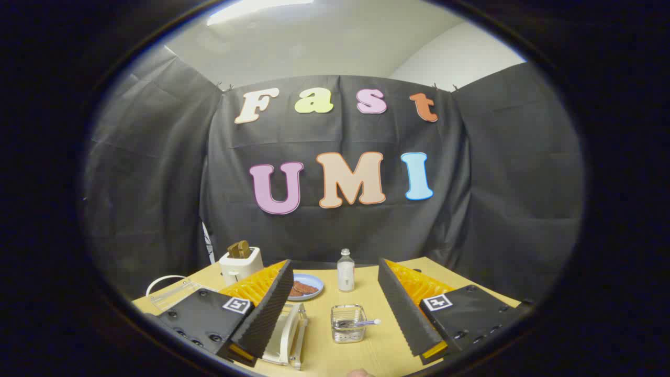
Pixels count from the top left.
* **measured depth of pixel (432, 126):** 0.909 metres
* **pixel (384, 85) depth estimate:** 0.914 metres
* **pixel (197, 197) z-depth:** 0.813 metres
* **pixel (207, 178) depth:** 0.850 metres
* **pixel (439, 198) distance from viewpoint:** 0.857 metres
* **measured depth of pixel (410, 192):** 0.874 metres
